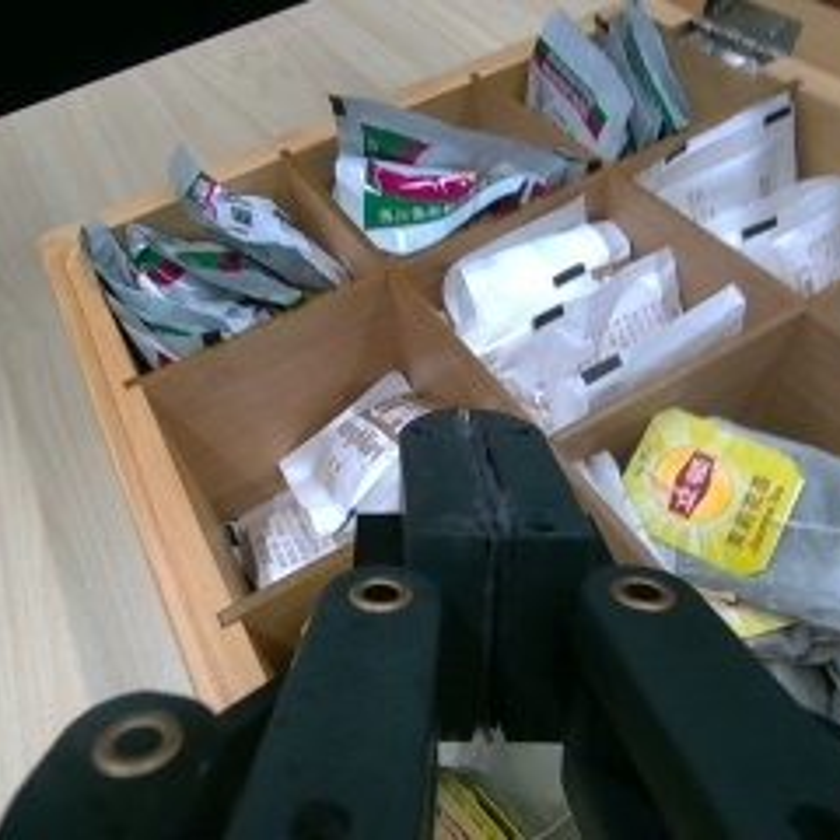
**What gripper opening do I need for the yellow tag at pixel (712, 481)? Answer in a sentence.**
The estimated width of the yellow tag at pixel (712, 481) is 3.2 centimetres.

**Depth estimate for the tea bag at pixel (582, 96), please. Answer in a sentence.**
The photo places the tea bag at pixel (582, 96) at a depth of 22.9 centimetres.

